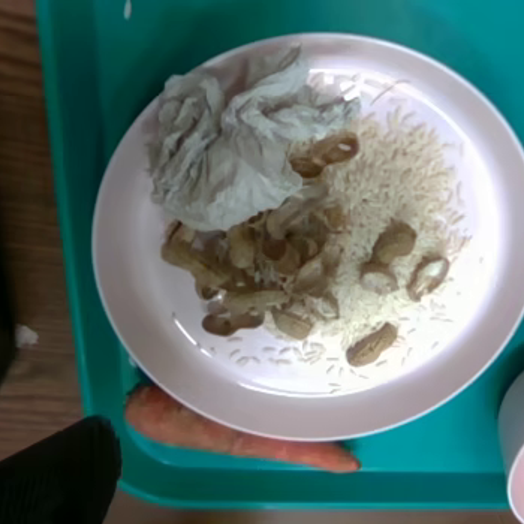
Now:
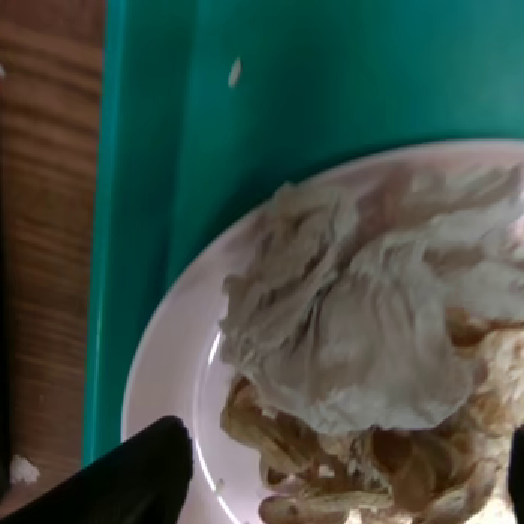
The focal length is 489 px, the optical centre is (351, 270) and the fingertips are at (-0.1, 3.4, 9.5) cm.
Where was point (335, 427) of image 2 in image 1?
[224, 218]
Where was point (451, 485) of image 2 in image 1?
[309, 259]
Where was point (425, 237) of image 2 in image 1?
[256, 94]
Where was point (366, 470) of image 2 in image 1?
[265, 277]
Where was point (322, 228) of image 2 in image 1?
[199, 101]
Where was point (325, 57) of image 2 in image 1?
out of view
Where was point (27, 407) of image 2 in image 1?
[20, 285]
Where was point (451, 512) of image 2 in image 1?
[313, 277]
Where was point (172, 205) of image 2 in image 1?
[101, 107]
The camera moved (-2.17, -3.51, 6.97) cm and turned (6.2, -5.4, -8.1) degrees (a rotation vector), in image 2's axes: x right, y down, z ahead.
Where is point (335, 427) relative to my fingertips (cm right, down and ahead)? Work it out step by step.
Same point in image 1: (224, 218)
Lens distortion: small
Corrected for the turn = (224, 218) rotated by (-6.2, 5.4, 8.1) degrees = (277, 258)
Disparity in y = 258 - 427 = -169 px
Pixels from centre = 258 - 270 = -12 px
Depth = (focal length · move down - pixels from centre · move ahead) / disparity = (489 · (-3.51) - (-12) · 6.97) / (-169) = (-1716.39 - (-83.64)) / (-169) = -1632.75 / (-169) = 9.7 cm
Right of the camera = (x - centre x) · depth / focal length = (335 - 351) · 9.7 / 489 = -0.3 cm
Down from the camera = (y - centre y) · depth / focal length = (427 - 270) · 9.7 / 489 = 3.1 cm
Offset = (right, down, depth) - fingertips = (-0.3, 3.1, 9.7) - (-0.1, 3.4, 9.5) = (-0.2, -0.3, 0.2) cm
Between the fingers? yes
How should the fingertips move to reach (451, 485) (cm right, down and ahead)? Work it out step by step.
Same point in image 1: (309, 259)
Lens distortion: small
Corrected for the turn = (309, 259) rotated by (-6.2, 5.4, 8.1) degrees = (353, 309)
Disparity in y = 309 - 485 = -176 px
Pixels from centre = 309 - 270 = 39 px
Depth = (focal length · move down - pixels from centre · move ahead) / disparity = (489 · (-3.51) - 39 · 6.97) / (-176) = (-1716.39 - 271.83) / (-176) = -1988.22 / (-176) = 11.3 cm
Right of the camera = (x - centre x) · depth / focal length = (451 - 351) · 11.3 / 489 = 2.3 cm
Down from the camera = (y - centre y) · depth / focal length = (485 - 270) · 11.3 / 489 = 5.0 cm
Offset = (right, down, depth) - fingertips = (2.3, 5.0, 11.3) - (-0.1, 3.4, 9.5) = (2.4, 1.6, 1.8) cm
Between the fingers? no
